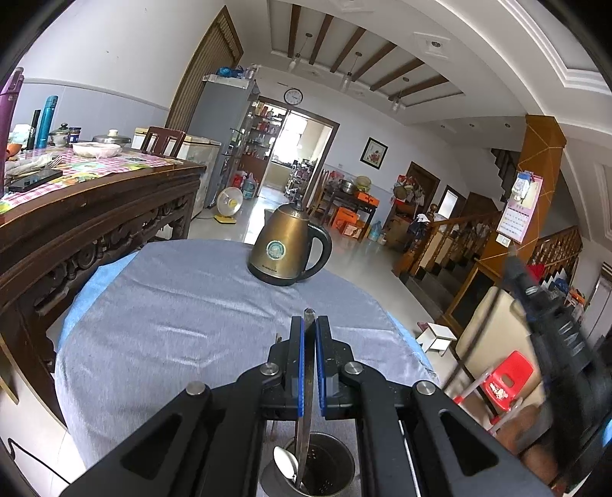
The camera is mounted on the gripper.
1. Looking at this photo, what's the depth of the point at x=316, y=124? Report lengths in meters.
4.26 m
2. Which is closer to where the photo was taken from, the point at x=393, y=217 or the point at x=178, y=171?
the point at x=178, y=171
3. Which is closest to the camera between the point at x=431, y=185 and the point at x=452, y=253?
the point at x=452, y=253
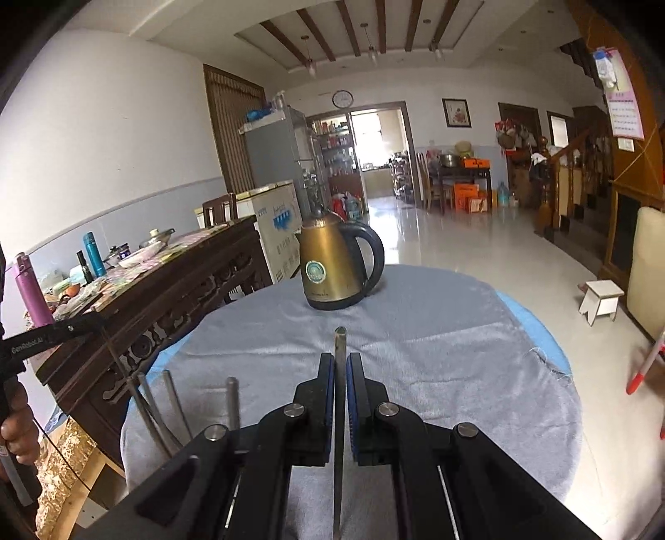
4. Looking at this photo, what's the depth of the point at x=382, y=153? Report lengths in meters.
4.23 m
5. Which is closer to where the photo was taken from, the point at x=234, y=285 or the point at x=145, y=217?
the point at x=234, y=285
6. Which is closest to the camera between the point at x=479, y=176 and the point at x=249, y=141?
the point at x=249, y=141
